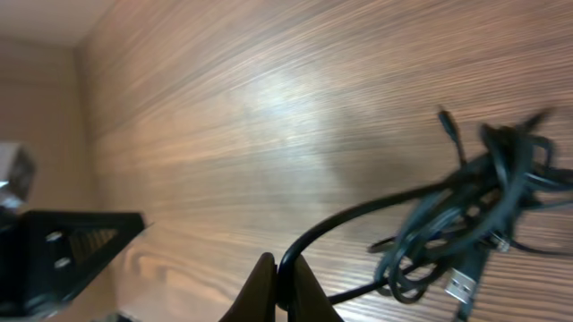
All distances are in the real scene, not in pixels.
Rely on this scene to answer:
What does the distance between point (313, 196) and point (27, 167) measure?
29.7 cm

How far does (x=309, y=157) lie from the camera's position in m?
0.38

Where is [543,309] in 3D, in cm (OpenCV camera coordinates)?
(22.7, 13.0, 25.2)

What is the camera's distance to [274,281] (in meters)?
0.08

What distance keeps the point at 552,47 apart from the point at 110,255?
15.20 inches

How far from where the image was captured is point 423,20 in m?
0.28

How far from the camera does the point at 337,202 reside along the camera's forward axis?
363mm

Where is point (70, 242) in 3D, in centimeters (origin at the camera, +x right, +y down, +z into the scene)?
(-15.9, 6.2, 21.5)

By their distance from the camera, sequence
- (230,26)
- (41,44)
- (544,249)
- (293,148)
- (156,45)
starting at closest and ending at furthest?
1. (544,249)
2. (293,148)
3. (230,26)
4. (156,45)
5. (41,44)

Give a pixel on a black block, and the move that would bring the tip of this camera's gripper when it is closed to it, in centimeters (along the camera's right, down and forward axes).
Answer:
(67, 255), offset (-15.8, 3.5, 11.6)

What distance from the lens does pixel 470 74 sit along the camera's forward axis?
10.39 inches

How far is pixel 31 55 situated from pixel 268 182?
80.4 cm

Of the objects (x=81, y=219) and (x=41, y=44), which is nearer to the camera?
(x=81, y=219)

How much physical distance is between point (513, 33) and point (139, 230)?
1.169 feet

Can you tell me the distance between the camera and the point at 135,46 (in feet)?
2.04

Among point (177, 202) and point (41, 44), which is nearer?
point (177, 202)

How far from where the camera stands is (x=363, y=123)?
0.33 meters

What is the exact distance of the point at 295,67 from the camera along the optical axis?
14.92 inches
